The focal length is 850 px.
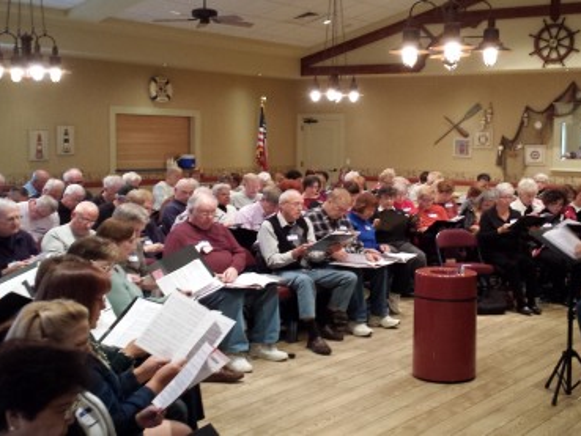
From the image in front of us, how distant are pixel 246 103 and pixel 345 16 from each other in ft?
9.08

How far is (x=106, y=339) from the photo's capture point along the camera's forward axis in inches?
146

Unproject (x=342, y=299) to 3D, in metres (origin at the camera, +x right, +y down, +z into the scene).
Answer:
(0.41, 0.64, 6.70)

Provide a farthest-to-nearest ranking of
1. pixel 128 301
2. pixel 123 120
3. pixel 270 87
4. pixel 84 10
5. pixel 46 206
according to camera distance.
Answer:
pixel 270 87 → pixel 123 120 → pixel 84 10 → pixel 46 206 → pixel 128 301

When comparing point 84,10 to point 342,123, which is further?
point 342,123

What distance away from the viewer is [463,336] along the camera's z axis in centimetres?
554

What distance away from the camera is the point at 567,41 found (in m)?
12.8

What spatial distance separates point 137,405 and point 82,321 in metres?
0.44

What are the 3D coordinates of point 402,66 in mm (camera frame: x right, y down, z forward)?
(1891, -2557, 14339)

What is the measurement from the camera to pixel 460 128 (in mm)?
14832

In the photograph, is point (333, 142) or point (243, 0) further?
point (333, 142)

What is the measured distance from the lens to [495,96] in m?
14.4

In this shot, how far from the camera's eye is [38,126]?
483 inches

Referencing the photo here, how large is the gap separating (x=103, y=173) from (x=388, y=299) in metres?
6.96

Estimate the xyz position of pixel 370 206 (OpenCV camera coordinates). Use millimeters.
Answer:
(707, -97, 7478)

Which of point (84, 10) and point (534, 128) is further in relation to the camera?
point (534, 128)

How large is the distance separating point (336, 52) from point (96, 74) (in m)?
4.43

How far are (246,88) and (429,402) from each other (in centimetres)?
1100

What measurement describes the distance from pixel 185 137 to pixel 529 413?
10382 mm

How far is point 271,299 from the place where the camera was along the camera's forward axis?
6.14m

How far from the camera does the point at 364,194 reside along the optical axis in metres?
7.47

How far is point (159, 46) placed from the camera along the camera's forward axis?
12916 millimetres

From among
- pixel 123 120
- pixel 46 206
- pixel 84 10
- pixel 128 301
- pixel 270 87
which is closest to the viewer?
pixel 128 301
